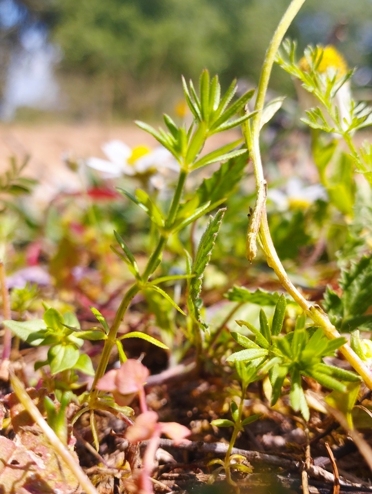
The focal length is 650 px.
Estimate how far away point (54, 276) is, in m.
0.195
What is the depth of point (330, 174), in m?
0.178
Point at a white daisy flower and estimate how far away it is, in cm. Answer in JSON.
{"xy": [132, 160], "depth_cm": 21.3}
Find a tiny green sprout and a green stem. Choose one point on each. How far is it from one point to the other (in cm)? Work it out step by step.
Tiny green sprout: pixel (291, 357), depth ≈ 10.1 cm
Green stem: pixel (137, 284), depth ≈ 10.4 cm
Gap across the image ≈ 2.7 cm
Depth gap = 10.4 − 10.1 = 0.3 cm
Straight-line distance = √(gap across the image² + depth gap²) = √(2.7² + 0.3²) = 2.7 cm
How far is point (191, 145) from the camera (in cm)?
9.9
